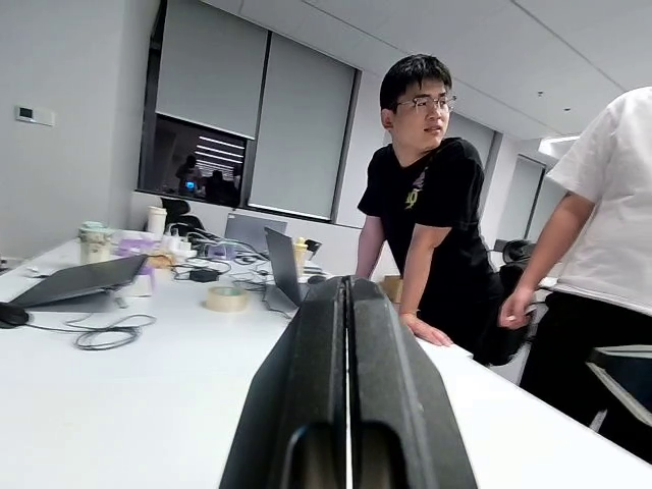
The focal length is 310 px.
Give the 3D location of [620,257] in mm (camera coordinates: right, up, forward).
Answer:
(639, 16, 694)

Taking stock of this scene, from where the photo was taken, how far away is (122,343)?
51.8 centimetres

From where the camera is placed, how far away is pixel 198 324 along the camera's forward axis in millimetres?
638

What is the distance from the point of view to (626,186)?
70.8cm

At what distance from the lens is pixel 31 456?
0.294m

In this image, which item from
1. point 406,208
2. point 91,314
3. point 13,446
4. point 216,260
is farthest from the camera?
point 216,260

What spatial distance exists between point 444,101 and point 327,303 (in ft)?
3.052

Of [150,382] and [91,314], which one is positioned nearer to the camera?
[150,382]

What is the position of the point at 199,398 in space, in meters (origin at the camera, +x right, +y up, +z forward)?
(-0.190, -0.186, 0.428)

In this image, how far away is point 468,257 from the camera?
37.59 inches

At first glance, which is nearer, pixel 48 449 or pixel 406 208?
pixel 48 449

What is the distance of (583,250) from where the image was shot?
2.510ft

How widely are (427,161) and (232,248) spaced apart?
903 millimetres

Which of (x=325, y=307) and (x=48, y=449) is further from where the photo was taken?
(x=48, y=449)

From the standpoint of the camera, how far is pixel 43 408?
35.5cm

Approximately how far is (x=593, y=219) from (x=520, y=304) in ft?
0.911

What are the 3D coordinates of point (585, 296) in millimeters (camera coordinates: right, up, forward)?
(584, -77, 728)

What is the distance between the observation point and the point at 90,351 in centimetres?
48.1

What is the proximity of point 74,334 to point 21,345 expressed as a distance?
68mm

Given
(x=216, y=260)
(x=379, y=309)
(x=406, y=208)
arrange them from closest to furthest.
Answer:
(x=379, y=309) → (x=406, y=208) → (x=216, y=260)

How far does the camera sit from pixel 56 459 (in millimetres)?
299

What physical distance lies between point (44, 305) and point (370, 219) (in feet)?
2.969

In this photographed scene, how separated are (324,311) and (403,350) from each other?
0.069ft
